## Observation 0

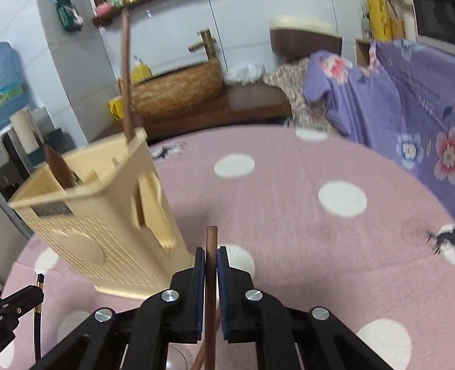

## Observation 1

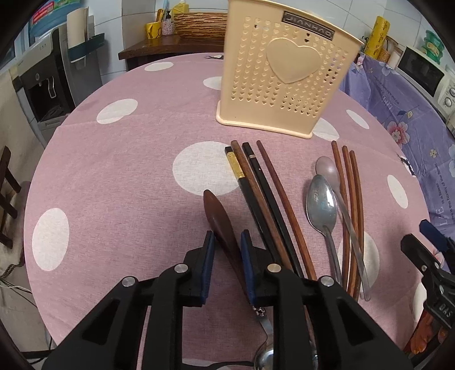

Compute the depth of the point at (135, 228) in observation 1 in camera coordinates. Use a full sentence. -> Along the camera's viewing axis, the point at (135, 228) in observation 1 is 0.124 m out.
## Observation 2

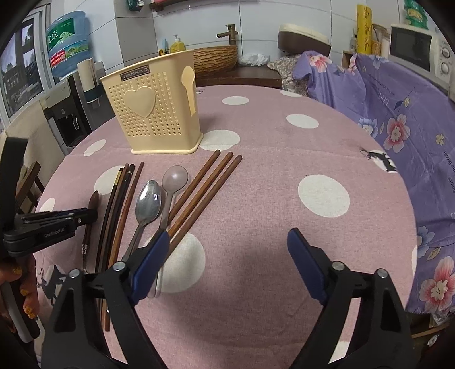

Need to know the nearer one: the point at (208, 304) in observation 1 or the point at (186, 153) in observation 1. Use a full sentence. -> Of the two, the point at (208, 304) in observation 1 and the point at (186, 153) in observation 1, the one nearest the camera is the point at (208, 304) in observation 1.
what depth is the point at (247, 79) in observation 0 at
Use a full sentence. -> The point at (247, 79) in observation 0 lies at roughly 0.894 m from the camera.
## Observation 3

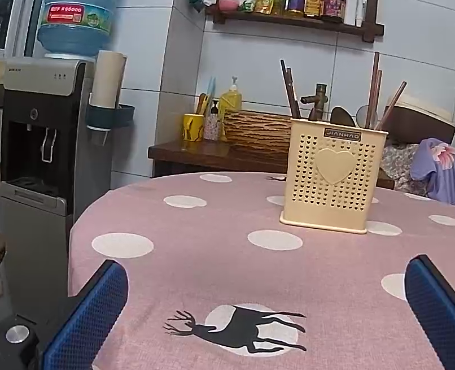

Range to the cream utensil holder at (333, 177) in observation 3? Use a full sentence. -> The cream utensil holder at (333, 177) in observation 3 sits 0.476 m from the camera.
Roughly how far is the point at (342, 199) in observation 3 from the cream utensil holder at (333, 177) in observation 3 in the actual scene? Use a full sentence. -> In the real scene, the point at (342, 199) in observation 3 and the cream utensil holder at (333, 177) in observation 3 are separated by 0.036 m, point to point.
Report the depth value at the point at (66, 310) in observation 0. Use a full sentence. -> The distance between the lens and the point at (66, 310) in observation 0 is 0.187 m.
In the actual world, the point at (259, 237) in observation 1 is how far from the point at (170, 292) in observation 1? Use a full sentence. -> The estimated distance from the point at (170, 292) in observation 1 to the point at (259, 237) in observation 1 is 0.089 m.
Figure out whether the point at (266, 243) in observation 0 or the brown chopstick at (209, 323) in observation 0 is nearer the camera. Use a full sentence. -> In the depth comparison of the brown chopstick at (209, 323) in observation 0 and the point at (266, 243) in observation 0, the closer one is the brown chopstick at (209, 323) in observation 0.
